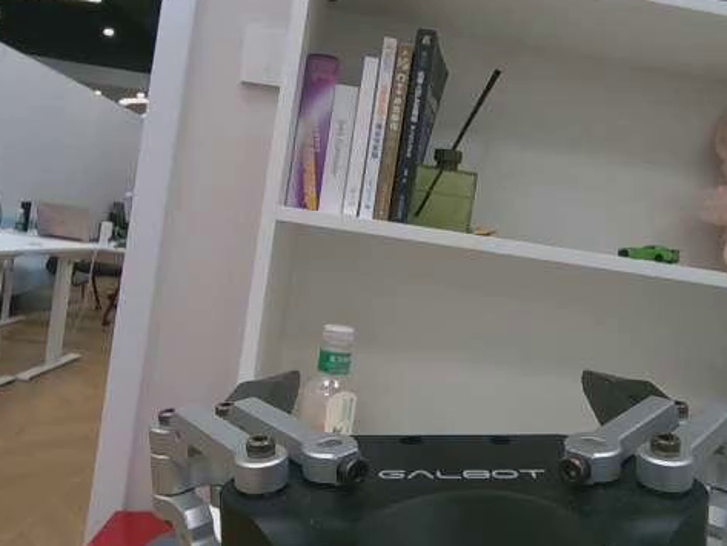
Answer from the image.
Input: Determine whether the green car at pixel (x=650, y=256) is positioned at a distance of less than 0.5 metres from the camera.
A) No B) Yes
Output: A
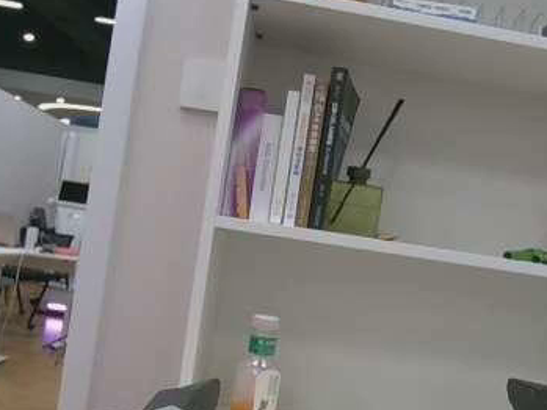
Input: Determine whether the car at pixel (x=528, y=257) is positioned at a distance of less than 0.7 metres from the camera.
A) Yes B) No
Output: B
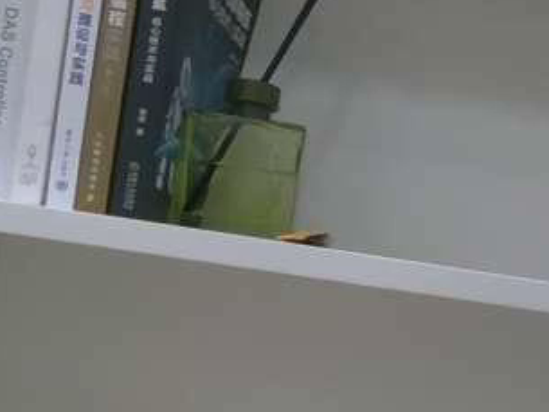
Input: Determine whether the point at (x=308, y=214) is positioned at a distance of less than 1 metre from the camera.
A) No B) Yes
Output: B
